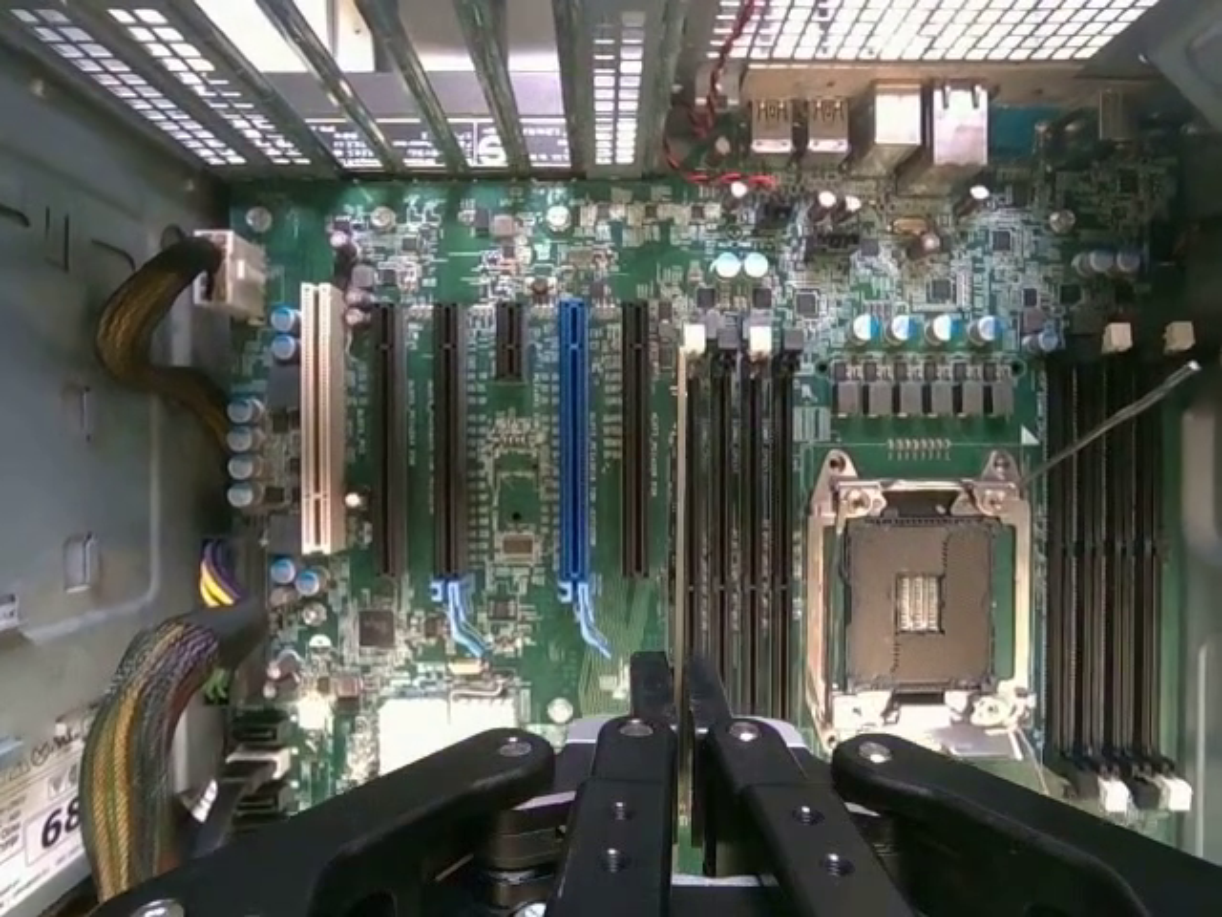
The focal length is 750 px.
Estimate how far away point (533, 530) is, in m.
0.249
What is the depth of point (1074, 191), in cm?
25.1
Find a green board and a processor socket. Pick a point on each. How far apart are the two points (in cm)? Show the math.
Green board: at (495, 516), depth ≈ 24.9 cm
Processor socket: at (921, 604), depth ≈ 25.0 cm
Gap across the image ≈ 14.5 cm
Depth gap = 25.0 - 24.9 = 0.1 cm
Distance = √(gap across the image² + depth gap²) = √(14.5² + 0.1²) = 14.5 cm
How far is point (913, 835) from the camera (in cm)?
9.8
